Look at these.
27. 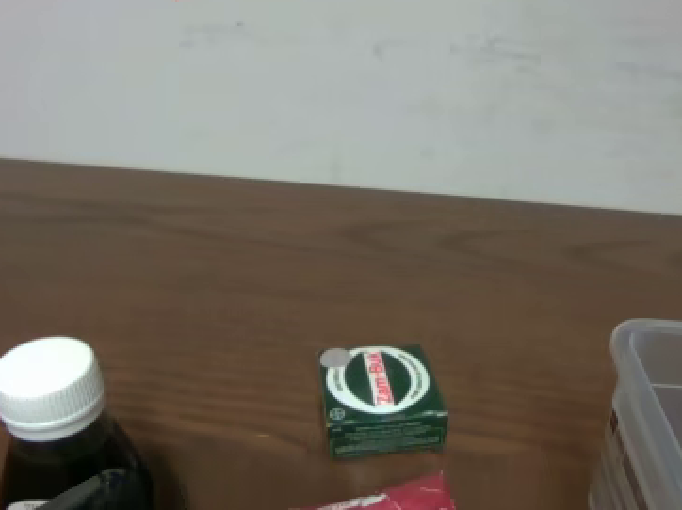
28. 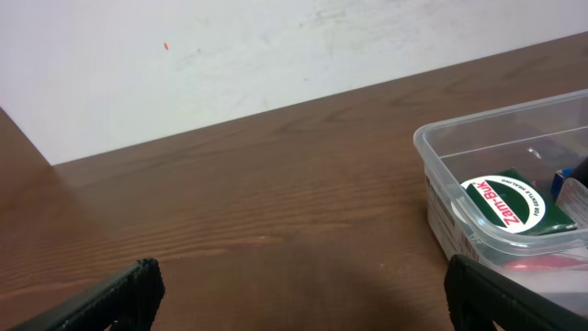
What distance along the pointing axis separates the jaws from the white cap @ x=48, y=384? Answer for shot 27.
roughly 88 mm

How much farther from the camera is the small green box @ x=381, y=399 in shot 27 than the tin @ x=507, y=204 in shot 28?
114 mm

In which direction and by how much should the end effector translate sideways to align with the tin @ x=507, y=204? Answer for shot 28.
right by 150 mm

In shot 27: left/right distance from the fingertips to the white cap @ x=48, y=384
left by 119 mm

